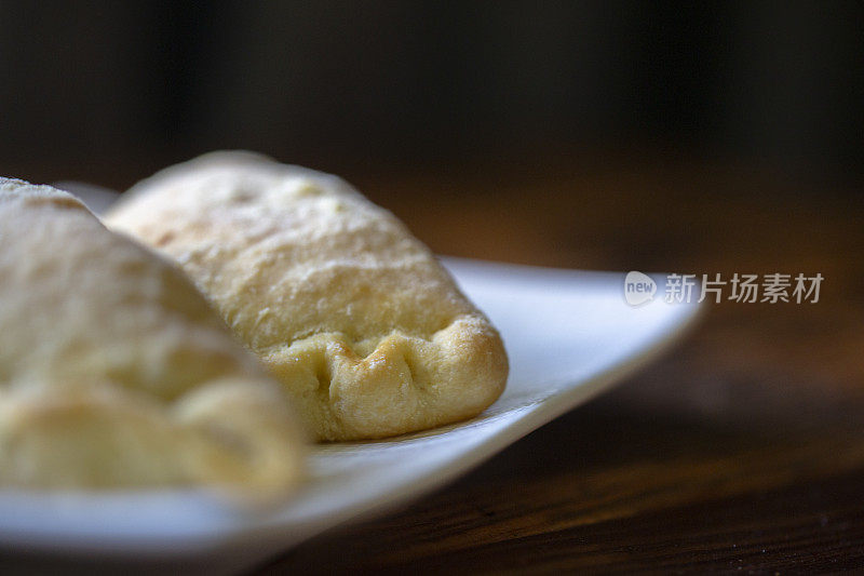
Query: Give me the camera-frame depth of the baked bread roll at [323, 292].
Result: 29.1 centimetres
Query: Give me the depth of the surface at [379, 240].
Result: 30.5 centimetres
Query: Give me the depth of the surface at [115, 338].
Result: 23.3 centimetres
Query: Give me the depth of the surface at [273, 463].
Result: 22.2 centimetres
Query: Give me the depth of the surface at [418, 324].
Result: 29.2 centimetres
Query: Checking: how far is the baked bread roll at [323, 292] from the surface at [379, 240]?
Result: 2.2 centimetres
